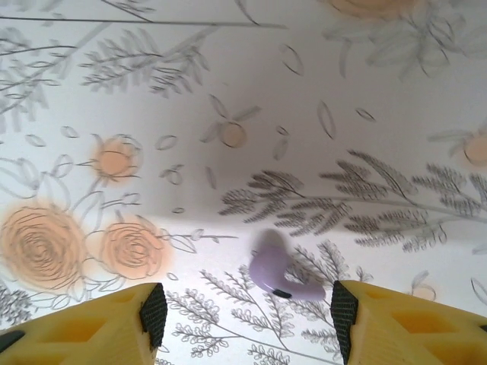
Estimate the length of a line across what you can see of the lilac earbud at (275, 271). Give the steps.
Physical span ≈ 2.7 cm
Edge pixels: (257, 253), (303, 300)
Apparent span = sqrt((303 - 257)^2 + (300 - 253)^2) = 66 px
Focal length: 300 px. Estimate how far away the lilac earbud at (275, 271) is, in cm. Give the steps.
Depth = focal length * physical span / apparent span = 300 * 2.7 / 66 = 12.3 cm
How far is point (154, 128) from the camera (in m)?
0.11
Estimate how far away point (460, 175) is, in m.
0.11
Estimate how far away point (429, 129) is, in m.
0.10
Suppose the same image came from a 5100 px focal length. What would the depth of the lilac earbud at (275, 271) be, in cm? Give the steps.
Depth = focal length * physical span / apparent span = 5100 * 2.7 / 66 = 208.6 cm
